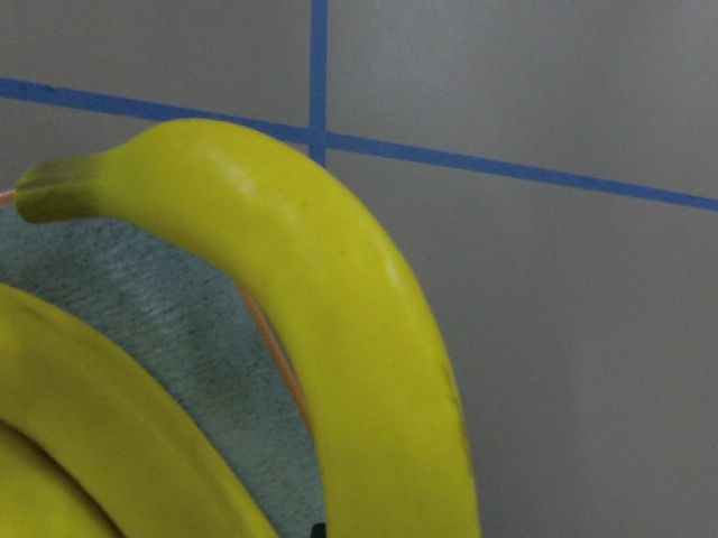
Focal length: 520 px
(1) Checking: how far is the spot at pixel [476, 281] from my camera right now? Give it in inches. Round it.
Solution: Approx. 13 in
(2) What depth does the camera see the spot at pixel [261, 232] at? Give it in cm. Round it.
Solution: Approx. 12 cm
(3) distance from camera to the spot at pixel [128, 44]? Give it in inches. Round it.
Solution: Approx. 11 in
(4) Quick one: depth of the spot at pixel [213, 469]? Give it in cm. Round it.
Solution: Approx. 20 cm
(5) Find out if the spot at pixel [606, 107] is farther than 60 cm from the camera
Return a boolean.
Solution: False
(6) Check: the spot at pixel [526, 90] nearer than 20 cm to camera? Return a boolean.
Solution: False
